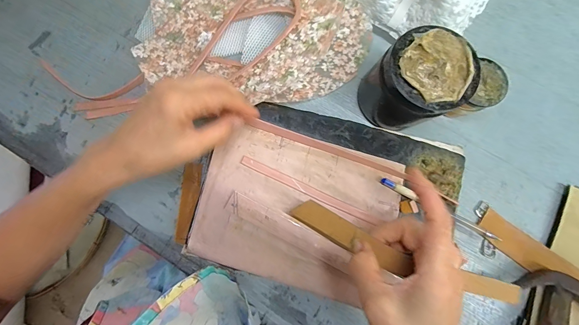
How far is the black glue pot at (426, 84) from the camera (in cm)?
35.0
